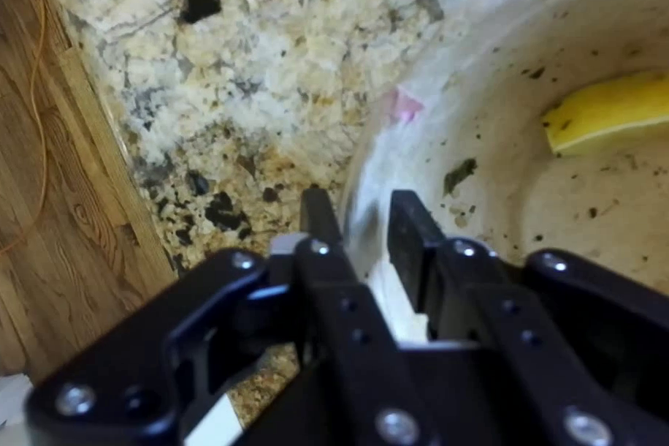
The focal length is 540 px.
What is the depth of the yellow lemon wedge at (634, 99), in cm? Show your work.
True size: about 2.2 cm
Edges: (628, 74), (644, 137)
Size in the image = sqrt((644 - 628)^2 + (137 - 74)^2) = 65 px
Distance = focal length * true size / size in the image = 540 * 2.2 / 65 = 18.3 cm
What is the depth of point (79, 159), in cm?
141.5
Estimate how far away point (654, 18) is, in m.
0.17
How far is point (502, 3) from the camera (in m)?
0.15
